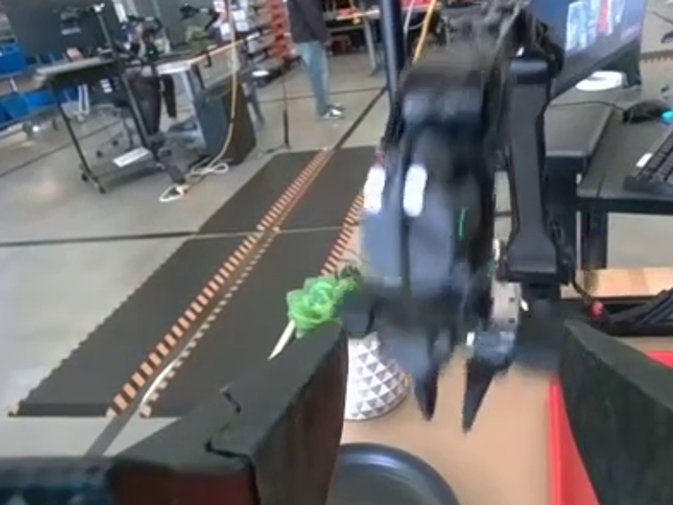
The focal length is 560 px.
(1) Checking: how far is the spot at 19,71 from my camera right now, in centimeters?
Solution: around 594.4 cm
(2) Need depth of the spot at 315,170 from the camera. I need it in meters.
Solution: around 4.236 m
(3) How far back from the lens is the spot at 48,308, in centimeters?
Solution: around 321.8 cm
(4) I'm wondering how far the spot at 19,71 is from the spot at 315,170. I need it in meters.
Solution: around 3.649 m
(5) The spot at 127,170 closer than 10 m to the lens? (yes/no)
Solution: yes
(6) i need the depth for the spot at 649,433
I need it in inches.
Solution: around 2.7 in
